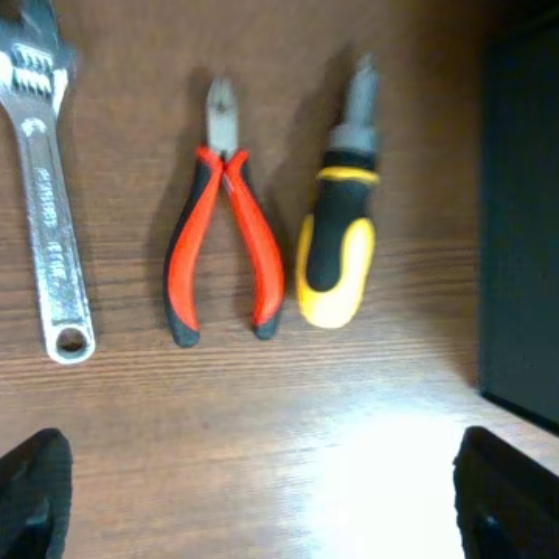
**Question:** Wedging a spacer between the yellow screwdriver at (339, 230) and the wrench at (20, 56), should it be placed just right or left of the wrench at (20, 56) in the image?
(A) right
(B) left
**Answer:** A

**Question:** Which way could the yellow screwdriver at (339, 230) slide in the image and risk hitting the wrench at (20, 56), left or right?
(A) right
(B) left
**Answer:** B

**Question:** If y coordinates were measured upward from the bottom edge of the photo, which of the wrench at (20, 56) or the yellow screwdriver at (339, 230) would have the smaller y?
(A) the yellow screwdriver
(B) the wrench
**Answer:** A

